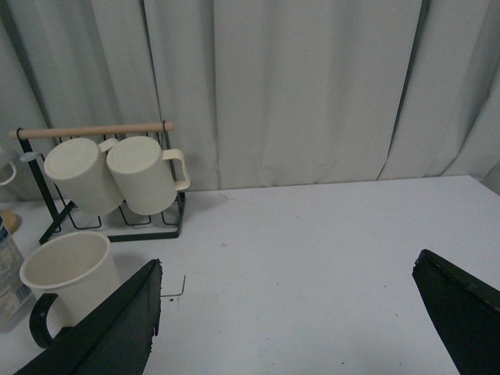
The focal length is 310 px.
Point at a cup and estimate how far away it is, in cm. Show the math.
Position in the image: (137, 164)
Opposite edges: (133, 137), (169, 206)
Size in the image = √((169 - 133)² + (206 - 137)²) = 78 px
Physical size ≈ 11.6 cm
Distance from the camera = focal length × physical size / size in the image = 310 × 11.6 / 78 = 46.1 cm
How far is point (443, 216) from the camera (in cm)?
56.0
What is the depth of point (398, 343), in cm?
35.1
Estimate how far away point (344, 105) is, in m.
0.551
